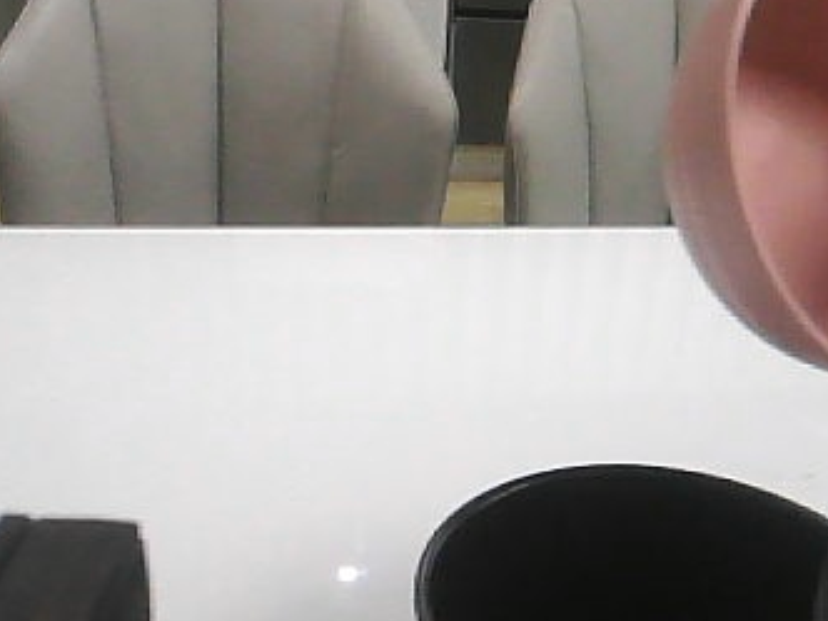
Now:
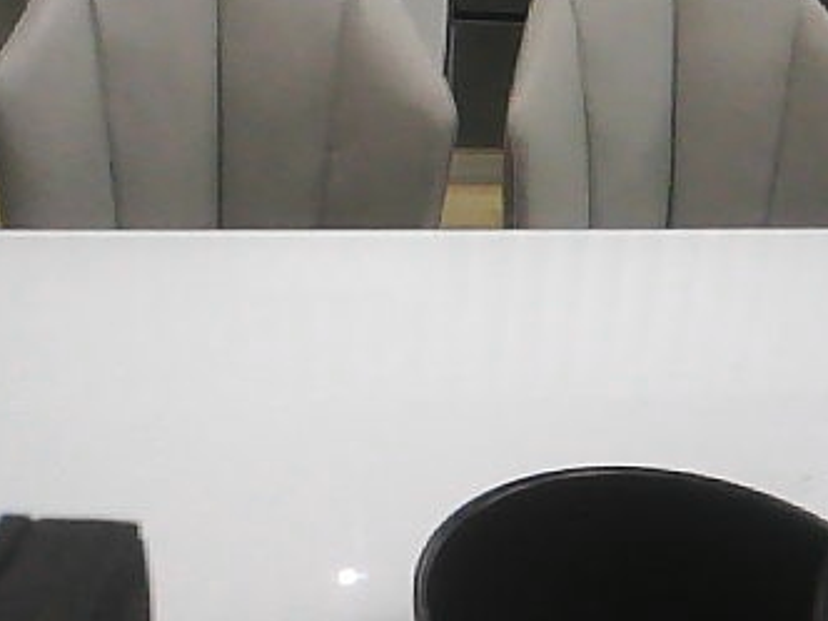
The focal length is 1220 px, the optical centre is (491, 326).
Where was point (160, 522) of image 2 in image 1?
[161, 521]
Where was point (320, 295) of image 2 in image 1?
[321, 293]
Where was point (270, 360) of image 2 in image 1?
[271, 358]
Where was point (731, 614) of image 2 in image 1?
[734, 613]
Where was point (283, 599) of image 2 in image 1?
[284, 598]
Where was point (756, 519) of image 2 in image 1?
[759, 518]
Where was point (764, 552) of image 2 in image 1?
[767, 551]
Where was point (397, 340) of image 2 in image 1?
[398, 338]
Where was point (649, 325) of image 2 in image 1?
[651, 323]
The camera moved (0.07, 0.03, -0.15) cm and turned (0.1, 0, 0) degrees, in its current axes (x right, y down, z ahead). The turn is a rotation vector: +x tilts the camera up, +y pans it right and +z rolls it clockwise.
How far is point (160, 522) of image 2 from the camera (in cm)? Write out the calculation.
In image 1: (161, 521)
Lens distortion: small
Corrected for the turn = (161, 521) rotated by (-0.1, 0, 0) degrees = (161, 523)
Shift in x = 161 - 160 = 1 px, too small to triangulate
Depth ≈ 56.7 cm
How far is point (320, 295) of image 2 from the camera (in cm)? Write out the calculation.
In image 1: (321, 293)
Lens distortion: small
Corrected for the turn = (321, 293) rotated by (-0.1, 0, 0) degrees = (321, 295)
Shift in x = 321 - 320 = 1 px, too small to triangulate
Depth ≈ 82.4 cm
